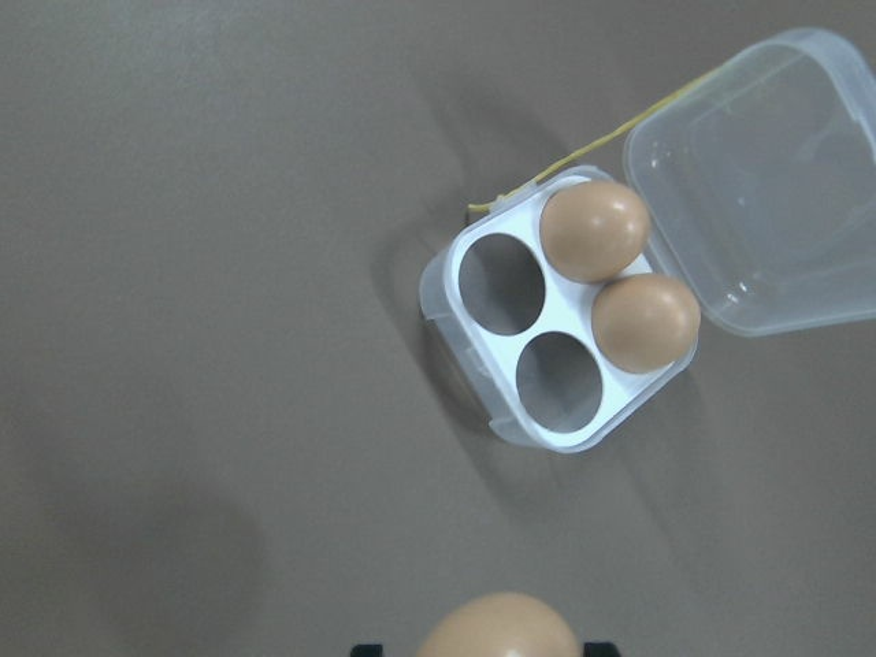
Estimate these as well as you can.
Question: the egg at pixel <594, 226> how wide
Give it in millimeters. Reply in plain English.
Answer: The real width of the egg at pixel <594, 226> is roughly 43 millimeters.

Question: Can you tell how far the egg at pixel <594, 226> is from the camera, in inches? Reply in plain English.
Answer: The camera is separated from the egg at pixel <594, 226> by 9.9 inches.

